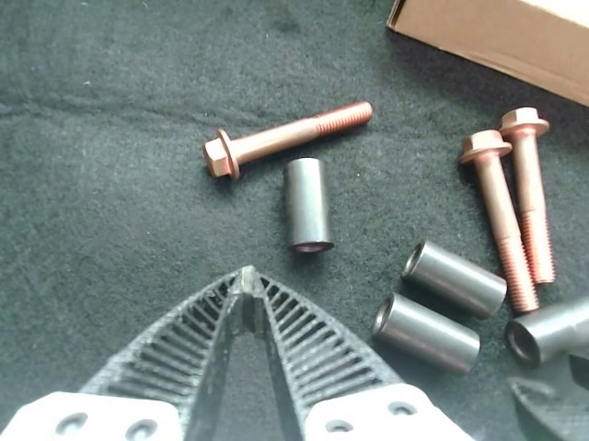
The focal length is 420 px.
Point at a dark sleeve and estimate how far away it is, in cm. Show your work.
Position in the image: (308, 204)
Edges: (300, 158), (311, 252)
Span in the image = √((311 - 300)² + (252 - 158)²) = 95 px
Real span ≈ 3.6 cm
Depth = focal length · real span / span in the image = 420 · 3.6 / 95 = 15.9 cm
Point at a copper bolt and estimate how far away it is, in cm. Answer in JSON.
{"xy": [285, 138], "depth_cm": 16.2}
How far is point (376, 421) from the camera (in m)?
0.075
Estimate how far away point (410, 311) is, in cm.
14.9
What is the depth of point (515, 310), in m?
0.165
